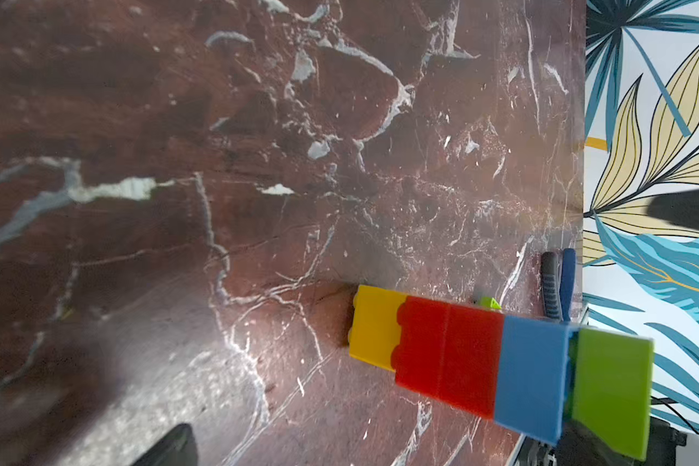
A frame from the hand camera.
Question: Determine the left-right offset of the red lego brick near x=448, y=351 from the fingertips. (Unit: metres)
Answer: right 0.026

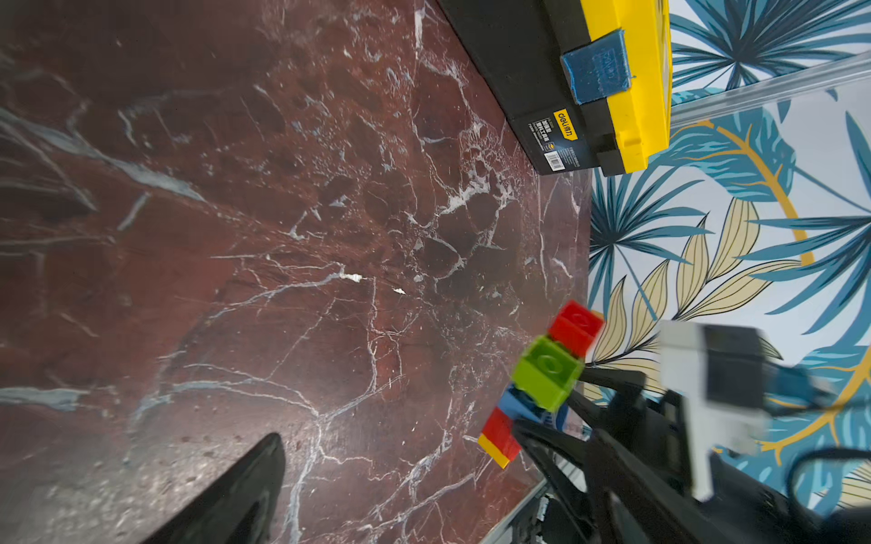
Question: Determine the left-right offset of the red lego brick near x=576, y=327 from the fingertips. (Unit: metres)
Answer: right 0.110

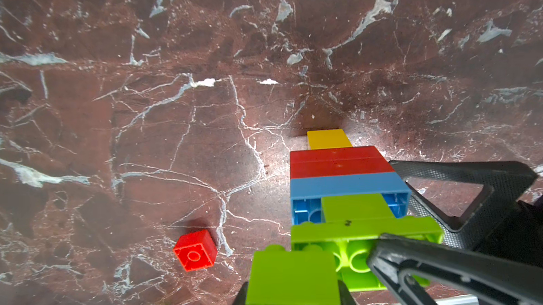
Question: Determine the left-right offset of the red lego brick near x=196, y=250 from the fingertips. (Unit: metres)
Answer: left 0.101

